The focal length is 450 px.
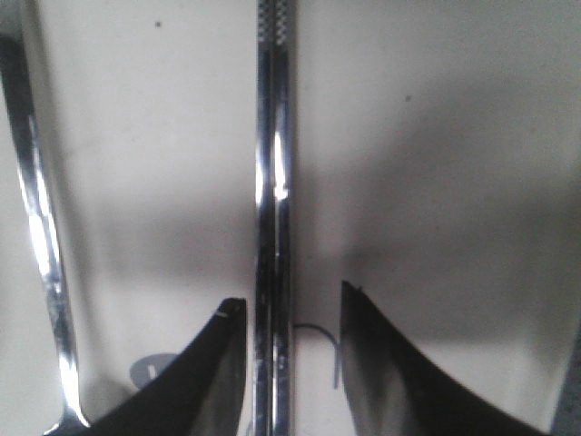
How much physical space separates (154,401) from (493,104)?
0.344 feet

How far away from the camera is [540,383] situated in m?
0.143

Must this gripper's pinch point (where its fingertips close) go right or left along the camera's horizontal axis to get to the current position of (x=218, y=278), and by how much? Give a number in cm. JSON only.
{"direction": "left", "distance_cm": 2.4}

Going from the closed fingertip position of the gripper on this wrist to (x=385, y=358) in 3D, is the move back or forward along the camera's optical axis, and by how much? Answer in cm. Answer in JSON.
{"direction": "back", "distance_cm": 3.5}

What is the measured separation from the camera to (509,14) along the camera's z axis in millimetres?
110

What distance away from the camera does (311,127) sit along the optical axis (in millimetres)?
121

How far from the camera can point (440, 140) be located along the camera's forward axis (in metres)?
0.121

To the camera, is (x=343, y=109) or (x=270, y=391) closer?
(x=343, y=109)

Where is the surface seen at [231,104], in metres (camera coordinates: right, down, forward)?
(-0.015, -0.028, 0.120)

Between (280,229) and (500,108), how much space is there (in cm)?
6.7

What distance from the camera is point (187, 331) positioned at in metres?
0.142

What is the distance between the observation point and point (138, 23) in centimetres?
11.4

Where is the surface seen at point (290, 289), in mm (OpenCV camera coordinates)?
(1, 25, 136)

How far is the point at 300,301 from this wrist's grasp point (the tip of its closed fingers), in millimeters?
21

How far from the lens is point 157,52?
0.116 metres

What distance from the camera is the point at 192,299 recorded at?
138mm

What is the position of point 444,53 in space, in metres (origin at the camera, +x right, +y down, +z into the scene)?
(0.040, -0.039, 0.114)

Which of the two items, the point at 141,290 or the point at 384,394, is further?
the point at 141,290

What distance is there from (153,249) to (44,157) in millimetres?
39

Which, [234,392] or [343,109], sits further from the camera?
[343,109]

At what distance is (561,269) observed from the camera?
0.131m

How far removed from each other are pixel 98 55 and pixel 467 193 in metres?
0.106

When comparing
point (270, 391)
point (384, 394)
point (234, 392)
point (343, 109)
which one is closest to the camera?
point (384, 394)

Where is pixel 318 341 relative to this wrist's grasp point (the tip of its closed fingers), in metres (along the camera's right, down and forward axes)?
(0.007, 0.010, 0.025)

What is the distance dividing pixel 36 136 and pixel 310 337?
9.8 centimetres

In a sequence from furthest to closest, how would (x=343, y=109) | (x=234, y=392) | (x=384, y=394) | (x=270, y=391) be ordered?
(x=270, y=391) → (x=343, y=109) → (x=234, y=392) → (x=384, y=394)
